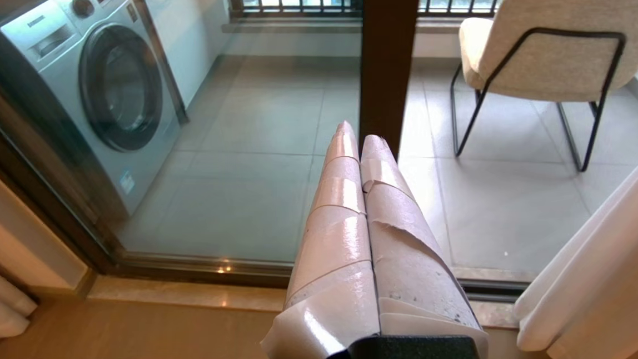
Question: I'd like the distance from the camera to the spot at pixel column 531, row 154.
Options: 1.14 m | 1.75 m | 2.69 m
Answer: 1.75 m

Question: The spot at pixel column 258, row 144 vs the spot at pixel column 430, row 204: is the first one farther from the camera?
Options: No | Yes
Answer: No

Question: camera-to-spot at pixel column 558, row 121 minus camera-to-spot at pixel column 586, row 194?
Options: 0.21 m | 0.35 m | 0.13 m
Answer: 0.35 m

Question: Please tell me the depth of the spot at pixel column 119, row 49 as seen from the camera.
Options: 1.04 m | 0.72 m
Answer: 0.72 m

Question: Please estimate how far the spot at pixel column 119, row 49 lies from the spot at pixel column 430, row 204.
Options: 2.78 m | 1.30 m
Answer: 1.30 m

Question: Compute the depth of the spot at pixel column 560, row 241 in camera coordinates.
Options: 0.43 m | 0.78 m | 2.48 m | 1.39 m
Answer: 1.39 m

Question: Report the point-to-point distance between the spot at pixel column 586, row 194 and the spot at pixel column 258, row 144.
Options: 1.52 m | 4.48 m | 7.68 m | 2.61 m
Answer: 1.52 m

